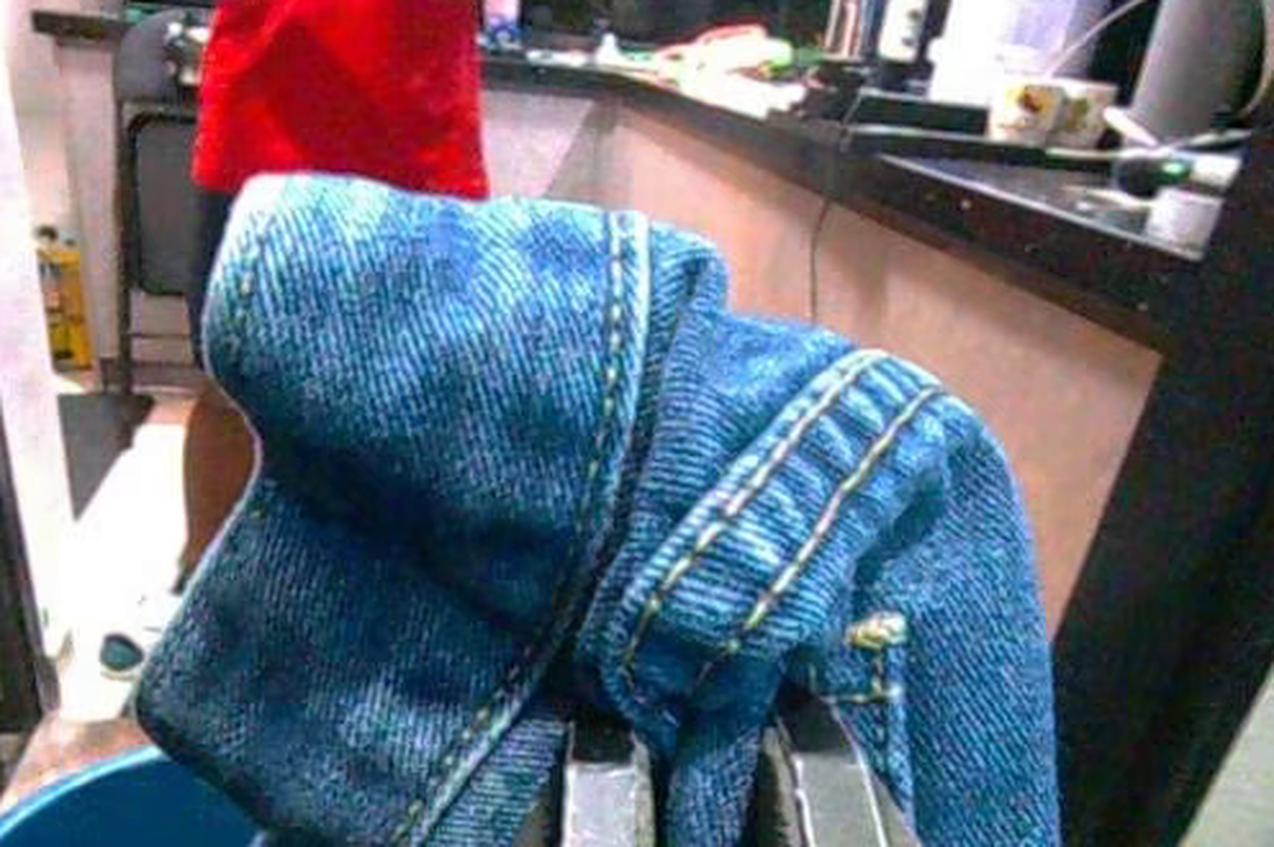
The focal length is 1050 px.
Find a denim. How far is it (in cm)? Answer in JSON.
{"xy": [556, 483], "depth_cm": 9.4}
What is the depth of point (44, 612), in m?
1.367
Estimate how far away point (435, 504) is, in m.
0.097
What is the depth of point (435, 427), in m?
0.094
